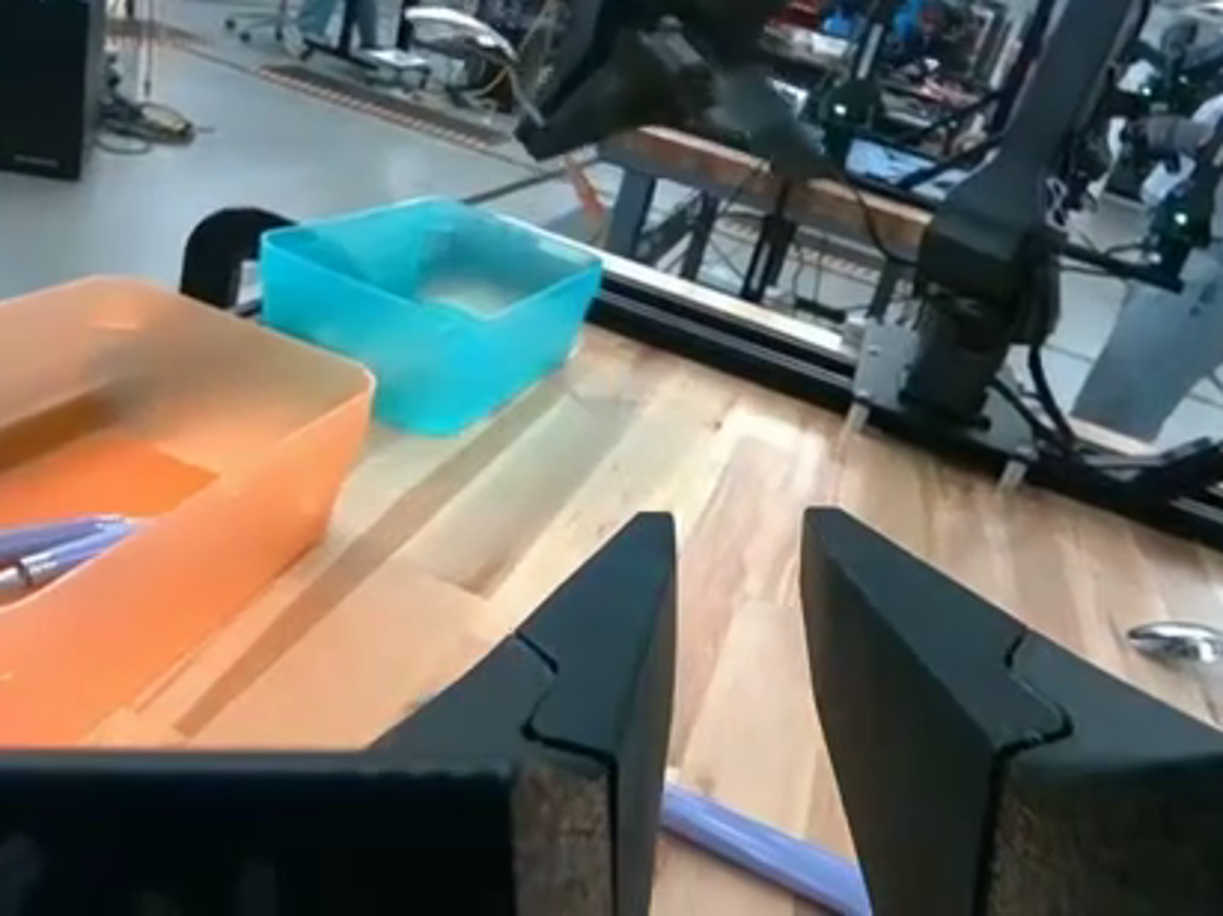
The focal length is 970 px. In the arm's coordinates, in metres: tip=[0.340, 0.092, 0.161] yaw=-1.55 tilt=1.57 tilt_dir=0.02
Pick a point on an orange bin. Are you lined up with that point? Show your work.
Orange bin: pixel (90, 397)
Going straight down, the gripper lands: below the picture
Gap right in the picture ≈ -0.210 m
Gap up in the picture ≈ 0.265 m
Picture right, in the arm's axes = (cos(yaw), sin(yaw)) = (cos(-1.55), sin(-1.55)) = (0.021, -1.000)
Picture up, in the arm's axes = (-sin(yaw), cos(yaw)) = (1.000, 0.021)
Move = gap right · picture right + gap up · picture up = -0.210 · (0.021, -1.000) + 0.265 · (1.000, 0.021) = (0.261, 0.216) m
Goal = tip + move = (0.340, 0.092) + (0.261, 0.216) = (0.601, 0.308) m
Length of the move = √(0.261² + 0.216²) = 0.339 m
Lined up (within 0.02 m)? 0.339 ≥ 0.02, so no
